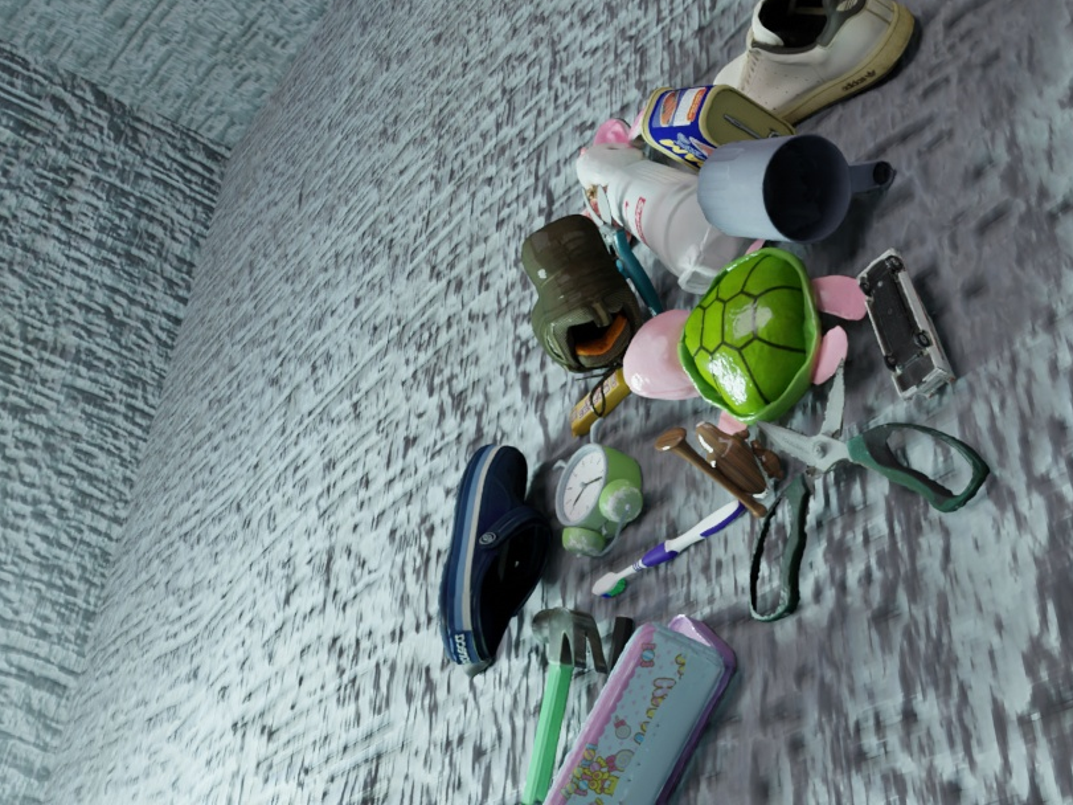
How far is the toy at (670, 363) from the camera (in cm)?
96.7
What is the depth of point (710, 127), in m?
1.065
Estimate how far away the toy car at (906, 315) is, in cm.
84.8
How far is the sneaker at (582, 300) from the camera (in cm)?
110.7
